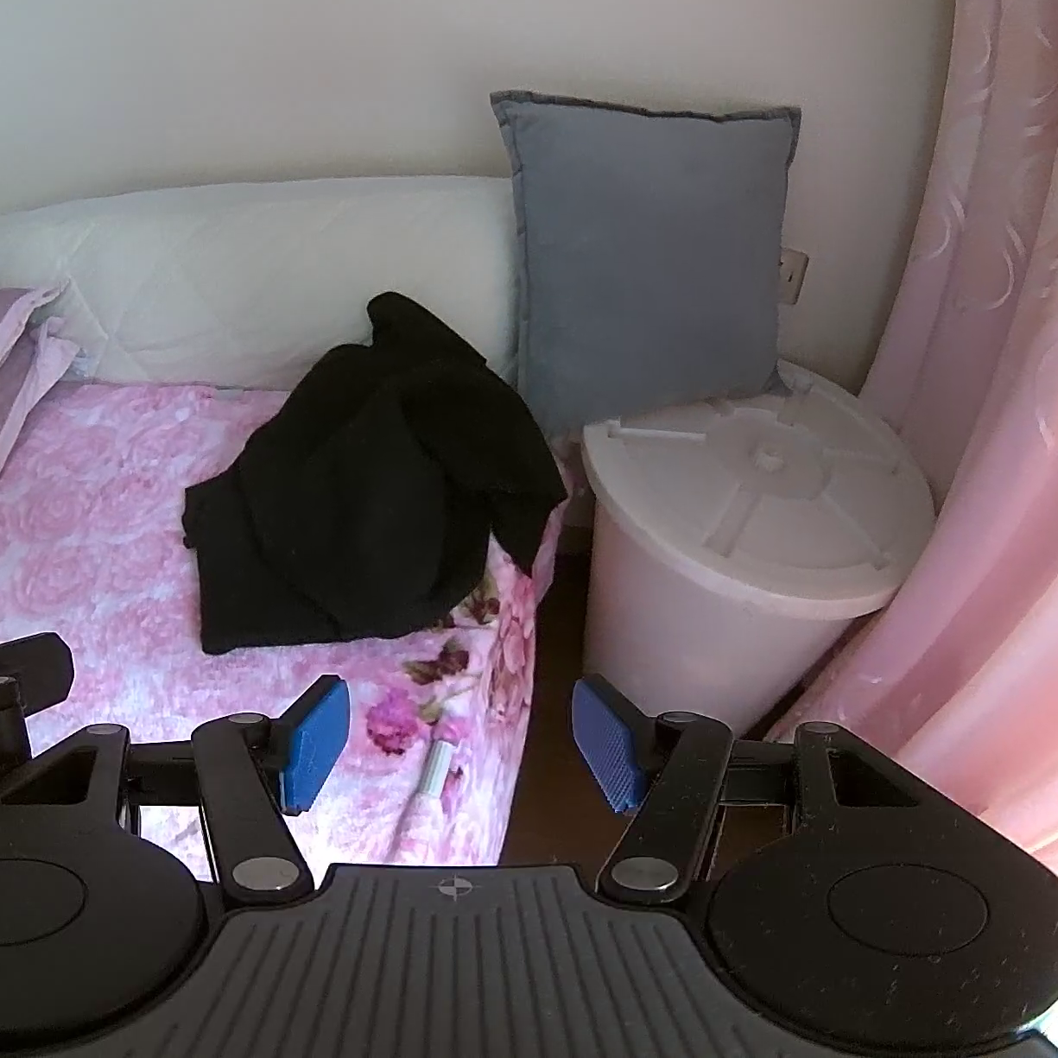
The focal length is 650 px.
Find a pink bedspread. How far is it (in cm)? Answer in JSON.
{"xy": [74, 548], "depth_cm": 71.5}
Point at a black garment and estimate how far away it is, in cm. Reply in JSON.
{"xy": [352, 517], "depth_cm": 57.6}
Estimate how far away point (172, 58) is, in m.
0.72
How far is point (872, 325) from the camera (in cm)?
83.1
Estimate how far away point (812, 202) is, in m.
0.73
